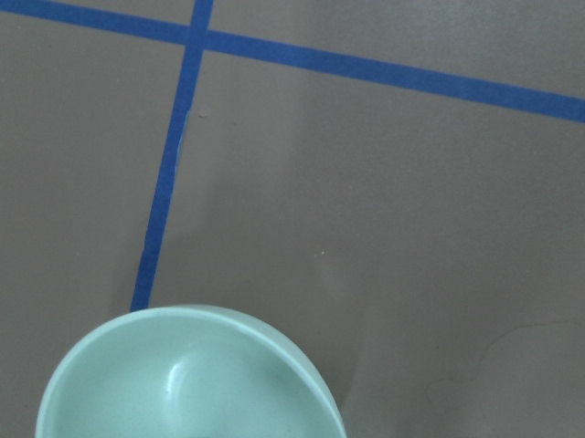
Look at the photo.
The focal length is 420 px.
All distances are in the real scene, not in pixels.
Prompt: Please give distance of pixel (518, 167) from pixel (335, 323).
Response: 11.3 centimeters.

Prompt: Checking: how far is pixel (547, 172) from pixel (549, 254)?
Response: 3.7 centimeters.

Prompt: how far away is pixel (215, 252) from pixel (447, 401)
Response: 13.6 centimeters.

